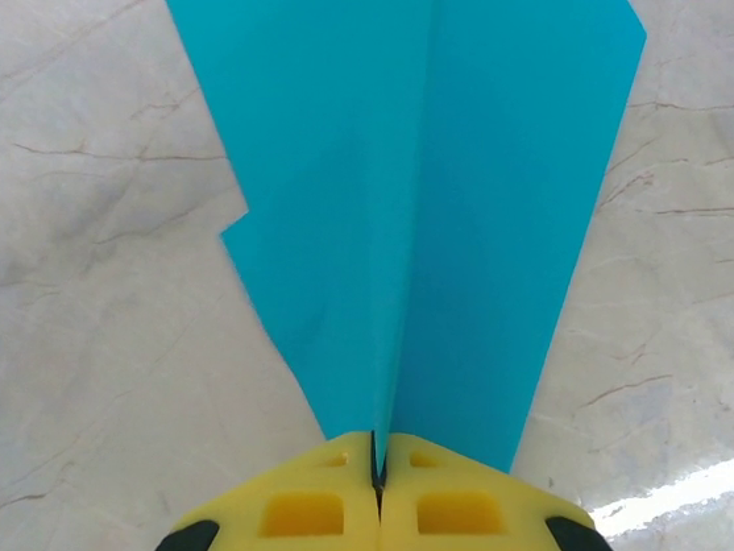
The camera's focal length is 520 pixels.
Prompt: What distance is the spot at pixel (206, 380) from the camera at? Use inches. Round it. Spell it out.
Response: Four inches.

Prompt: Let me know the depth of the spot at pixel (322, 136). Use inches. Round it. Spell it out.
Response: Five inches.

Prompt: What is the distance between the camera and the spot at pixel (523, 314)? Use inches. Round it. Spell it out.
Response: Four inches.

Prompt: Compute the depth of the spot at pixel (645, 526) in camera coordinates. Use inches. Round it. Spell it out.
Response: Four inches.

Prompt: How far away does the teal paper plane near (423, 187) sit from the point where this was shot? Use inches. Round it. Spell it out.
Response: Four inches.

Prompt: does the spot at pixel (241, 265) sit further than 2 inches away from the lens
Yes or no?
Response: Yes.

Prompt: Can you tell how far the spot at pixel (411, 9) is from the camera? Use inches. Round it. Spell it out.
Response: Five inches.

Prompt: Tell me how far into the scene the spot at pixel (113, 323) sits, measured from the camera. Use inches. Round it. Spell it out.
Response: Four inches.

